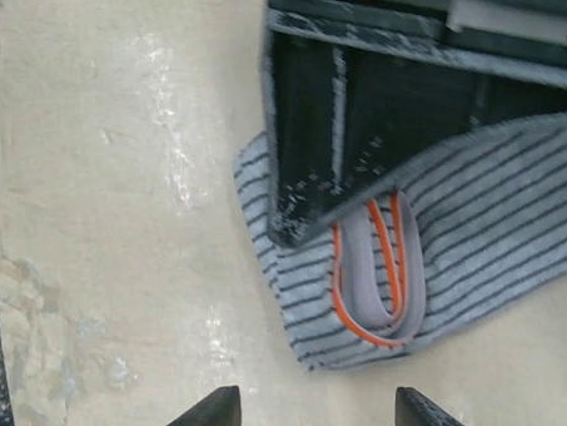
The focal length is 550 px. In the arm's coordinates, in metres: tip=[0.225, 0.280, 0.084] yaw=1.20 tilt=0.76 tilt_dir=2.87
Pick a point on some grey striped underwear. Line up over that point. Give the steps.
Grey striped underwear: pixel (535, 192)
Where the gripper would land: (332, 359)
Offset right in the image ≈ 0.079 m
Offset up in the image ≈ 0.064 m
Image right, in the arm's axes = (cos(yaw), sin(yaw)) = (cos(1.20), sin(1.20)) = (0.362, 0.932)
Image up, in the arm's axes = (-sin(yaw), cos(yaw)) = (-0.932, 0.362)
Move = offset right × image right + offset up × image up = 0.079 × (0.362, 0.932) + 0.064 × (-0.932, 0.362) = (-0.031, 0.097) m
New position = tip + move = (0.225, 0.280) + (-0.031, 0.097) = (0.194, 0.377) m
Length of the move = √((-0.031)² + 0.097²) = 0.102 m
Lined up before moving (within 0.02 m)? 0.102 ≥ 0.02, so no
